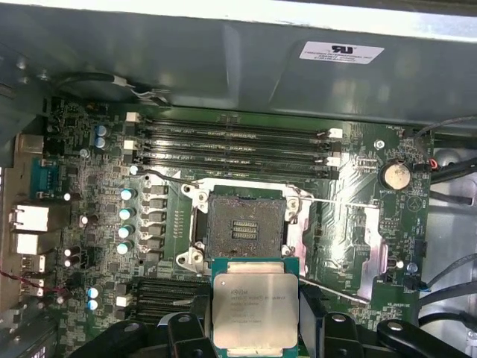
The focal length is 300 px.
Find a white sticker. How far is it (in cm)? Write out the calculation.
Pixel: (318, 51)
Edge pixels: (303, 49), (376, 56)
Apparent span = sqrt((376 - 303)**2 + (56 - 49)**2) = 73 px
Physical span ~ 3.0 cm
Depth = focal length * physical span / apparent span = 300 * 3.0 / 73 = 12.3 cm
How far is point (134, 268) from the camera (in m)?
0.23
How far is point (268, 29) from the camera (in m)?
0.10
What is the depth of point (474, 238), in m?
0.25
